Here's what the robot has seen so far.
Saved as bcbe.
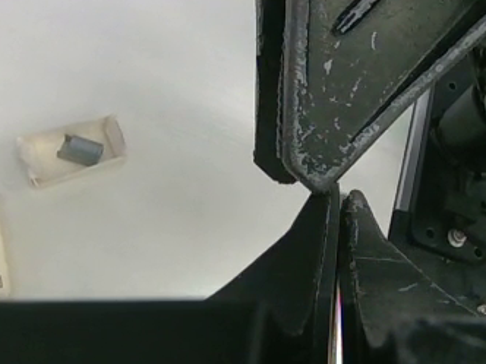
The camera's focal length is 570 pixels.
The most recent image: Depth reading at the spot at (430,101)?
Approximately 45 centimetres.

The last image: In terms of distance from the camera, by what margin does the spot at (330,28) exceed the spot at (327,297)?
Approximately 4 centimetres.

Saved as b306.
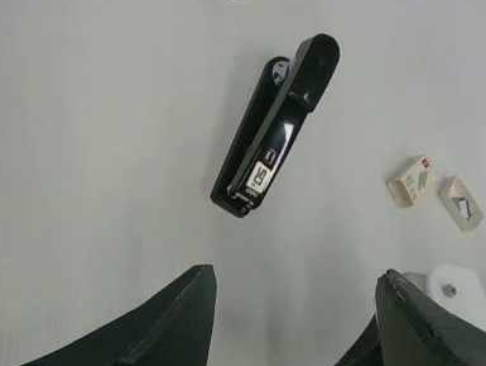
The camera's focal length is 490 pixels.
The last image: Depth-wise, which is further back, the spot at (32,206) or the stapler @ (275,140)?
The stapler @ (275,140).

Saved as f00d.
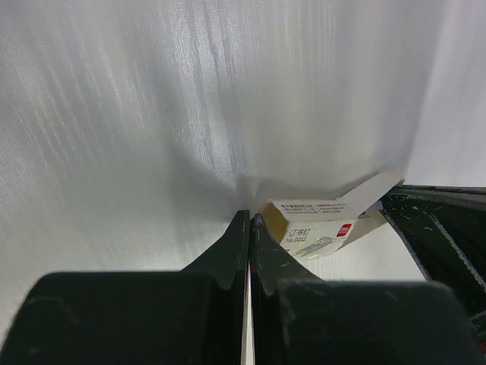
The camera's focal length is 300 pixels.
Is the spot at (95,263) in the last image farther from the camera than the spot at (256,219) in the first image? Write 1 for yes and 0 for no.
0

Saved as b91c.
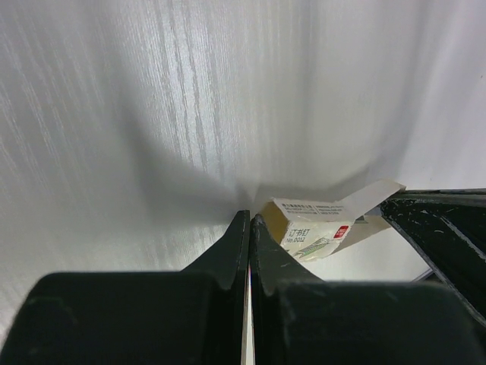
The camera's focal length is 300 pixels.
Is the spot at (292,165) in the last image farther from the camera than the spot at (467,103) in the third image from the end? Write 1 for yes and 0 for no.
0

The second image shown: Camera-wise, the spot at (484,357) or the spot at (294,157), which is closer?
The spot at (484,357).

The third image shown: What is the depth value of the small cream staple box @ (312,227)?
Approximately 14 centimetres.

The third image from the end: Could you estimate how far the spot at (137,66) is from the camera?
Approximately 37 centimetres.

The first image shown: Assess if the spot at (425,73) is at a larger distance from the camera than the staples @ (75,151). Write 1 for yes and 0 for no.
0

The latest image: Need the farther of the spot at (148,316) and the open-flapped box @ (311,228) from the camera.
The open-flapped box @ (311,228).

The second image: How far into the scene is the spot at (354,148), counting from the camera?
Approximately 46 centimetres.

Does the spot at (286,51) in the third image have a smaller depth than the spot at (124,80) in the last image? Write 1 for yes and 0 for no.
0

